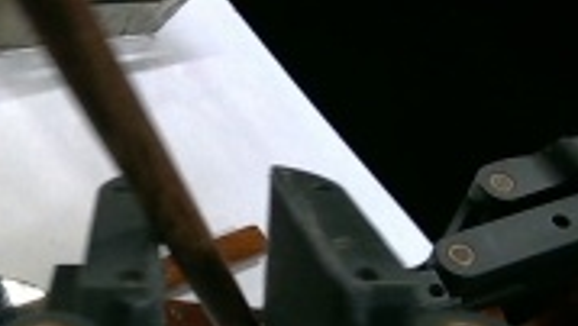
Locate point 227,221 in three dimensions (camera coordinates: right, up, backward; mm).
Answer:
(-32, -29, -350)

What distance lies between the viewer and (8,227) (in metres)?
0.235

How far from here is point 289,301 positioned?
0.094 m

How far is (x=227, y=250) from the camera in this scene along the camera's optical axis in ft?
1.030

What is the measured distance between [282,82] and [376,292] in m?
0.443

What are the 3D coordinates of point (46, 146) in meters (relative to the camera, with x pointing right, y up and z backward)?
(-0.100, 0.007, -0.277)

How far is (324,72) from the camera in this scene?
3.631 ft

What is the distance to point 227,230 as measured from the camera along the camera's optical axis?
0.345 m

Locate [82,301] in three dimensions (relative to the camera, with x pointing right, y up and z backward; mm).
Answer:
(-22, -15, -71)

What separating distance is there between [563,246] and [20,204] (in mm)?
181

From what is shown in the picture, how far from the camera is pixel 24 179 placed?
25.6 cm

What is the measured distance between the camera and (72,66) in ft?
0.199

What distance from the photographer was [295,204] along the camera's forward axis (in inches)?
3.76

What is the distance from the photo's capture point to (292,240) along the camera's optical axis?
9.3 cm

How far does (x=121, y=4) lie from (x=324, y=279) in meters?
0.282
